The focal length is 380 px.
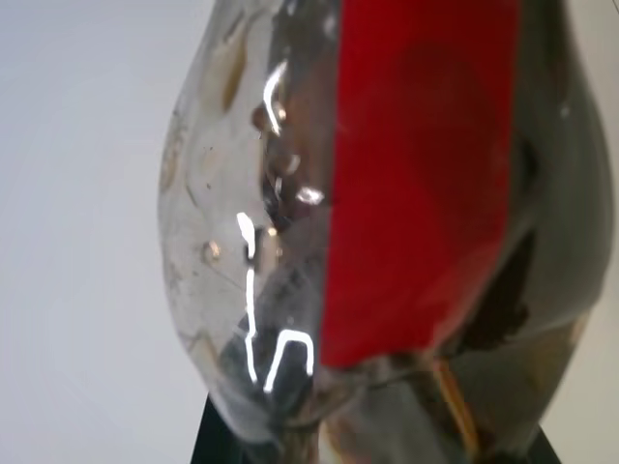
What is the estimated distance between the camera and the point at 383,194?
16.0 cm

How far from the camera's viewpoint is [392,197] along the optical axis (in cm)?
15.9
